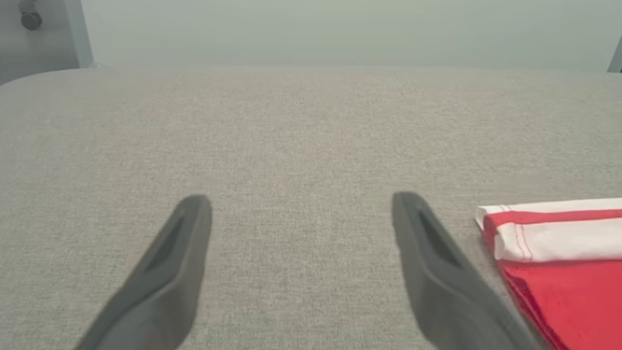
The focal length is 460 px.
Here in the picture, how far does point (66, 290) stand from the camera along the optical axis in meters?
0.243

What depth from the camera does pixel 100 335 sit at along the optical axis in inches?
2.69

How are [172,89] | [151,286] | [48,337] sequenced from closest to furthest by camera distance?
[151,286] → [48,337] → [172,89]

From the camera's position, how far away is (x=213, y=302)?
0.239m

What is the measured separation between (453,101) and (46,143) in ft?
1.180

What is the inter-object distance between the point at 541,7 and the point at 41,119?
0.808 metres

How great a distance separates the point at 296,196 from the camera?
30.6 cm

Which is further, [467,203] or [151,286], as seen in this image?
[467,203]

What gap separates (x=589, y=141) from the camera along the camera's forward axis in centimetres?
37.7

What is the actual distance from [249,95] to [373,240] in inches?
8.83

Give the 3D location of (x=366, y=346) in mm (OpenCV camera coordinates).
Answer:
(28, 84, 224)

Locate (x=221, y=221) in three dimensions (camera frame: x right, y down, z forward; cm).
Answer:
(-5.5, 2.9, 28.5)

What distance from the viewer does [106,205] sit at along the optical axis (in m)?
0.296

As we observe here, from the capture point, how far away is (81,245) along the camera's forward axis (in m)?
0.269

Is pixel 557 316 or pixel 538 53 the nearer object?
pixel 557 316

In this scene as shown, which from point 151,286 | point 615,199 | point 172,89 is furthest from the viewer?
point 172,89

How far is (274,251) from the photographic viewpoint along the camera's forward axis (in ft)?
0.877

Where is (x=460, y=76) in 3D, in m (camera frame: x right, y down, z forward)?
(0.166, -0.109, 0.503)

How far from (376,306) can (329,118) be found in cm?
19.8

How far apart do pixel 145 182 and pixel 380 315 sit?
0.183m

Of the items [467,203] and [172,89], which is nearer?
[467,203]

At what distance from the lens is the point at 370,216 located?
0.293m

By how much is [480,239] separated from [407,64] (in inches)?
25.04
